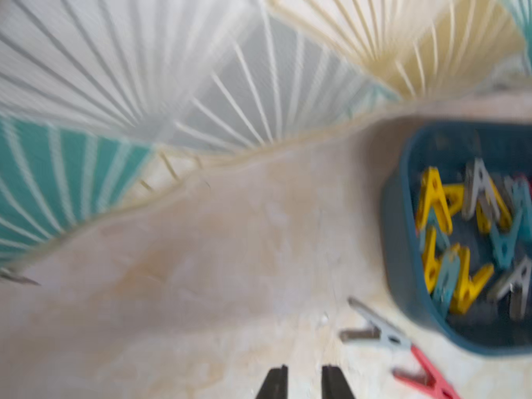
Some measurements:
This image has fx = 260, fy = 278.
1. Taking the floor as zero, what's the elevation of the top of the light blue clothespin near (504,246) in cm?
It reaches 2.1 cm.
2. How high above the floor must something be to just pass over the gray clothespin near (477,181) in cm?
Its top is 2.7 cm up.
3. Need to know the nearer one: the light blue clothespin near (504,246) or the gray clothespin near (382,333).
The gray clothespin is nearer the lens.
